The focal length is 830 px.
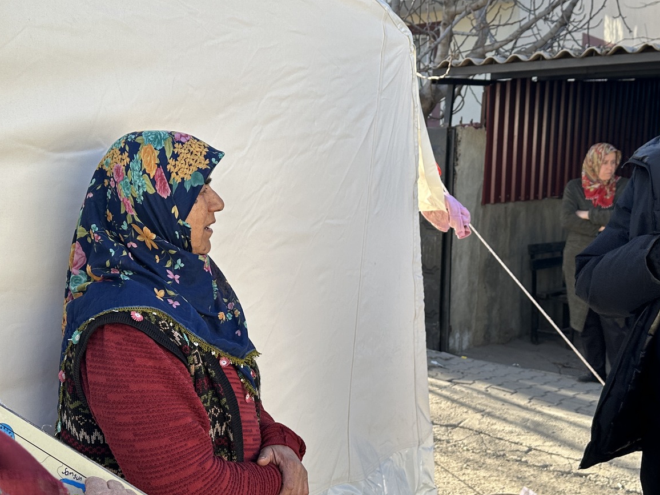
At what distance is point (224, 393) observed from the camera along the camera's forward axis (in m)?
1.85

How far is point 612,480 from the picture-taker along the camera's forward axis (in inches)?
181

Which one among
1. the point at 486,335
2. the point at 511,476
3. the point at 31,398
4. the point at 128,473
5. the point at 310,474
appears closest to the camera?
the point at 128,473

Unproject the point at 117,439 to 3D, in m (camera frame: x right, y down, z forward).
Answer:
(-0.44, 0.39, 1.69)

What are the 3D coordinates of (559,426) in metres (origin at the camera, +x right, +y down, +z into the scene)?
(1.50, 1.18, 5.46)

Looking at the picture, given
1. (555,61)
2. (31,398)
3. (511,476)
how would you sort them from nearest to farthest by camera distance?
(31,398)
(511,476)
(555,61)

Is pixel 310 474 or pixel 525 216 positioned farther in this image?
pixel 525 216

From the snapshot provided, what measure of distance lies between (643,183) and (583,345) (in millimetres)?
4592

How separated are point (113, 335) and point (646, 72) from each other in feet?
22.1

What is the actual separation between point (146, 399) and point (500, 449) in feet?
12.3

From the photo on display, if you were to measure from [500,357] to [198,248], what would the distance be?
5872mm

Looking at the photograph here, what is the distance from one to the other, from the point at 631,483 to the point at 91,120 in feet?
12.0

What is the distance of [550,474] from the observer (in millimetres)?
4645

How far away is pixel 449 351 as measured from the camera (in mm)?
7439

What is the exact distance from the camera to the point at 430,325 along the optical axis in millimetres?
7535

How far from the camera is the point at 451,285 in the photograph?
292 inches

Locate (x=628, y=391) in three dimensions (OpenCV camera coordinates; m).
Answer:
(0.79, 0.38, 2.20)

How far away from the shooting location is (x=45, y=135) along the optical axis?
6.65 ft

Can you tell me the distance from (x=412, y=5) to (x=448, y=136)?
265 centimetres

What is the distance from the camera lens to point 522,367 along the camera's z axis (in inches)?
280

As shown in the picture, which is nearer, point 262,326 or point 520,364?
point 262,326

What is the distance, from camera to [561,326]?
27.7 feet

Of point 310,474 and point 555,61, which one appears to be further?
point 555,61
